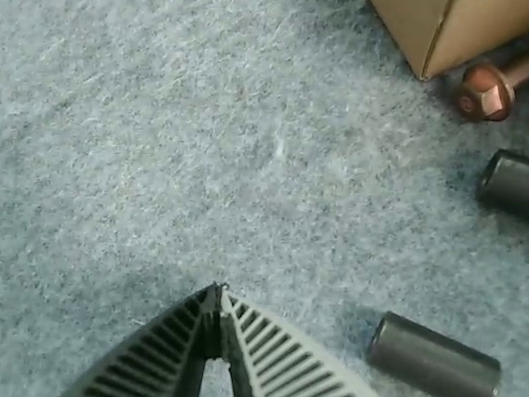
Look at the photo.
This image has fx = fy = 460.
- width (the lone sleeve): 1.7 cm
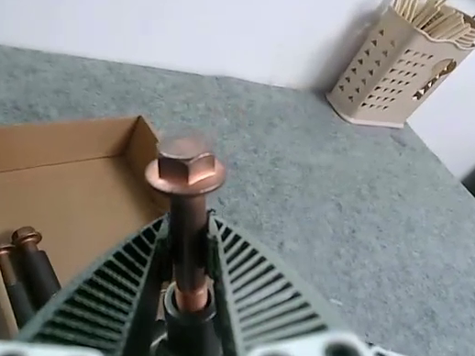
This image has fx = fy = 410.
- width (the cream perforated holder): 15.4 cm
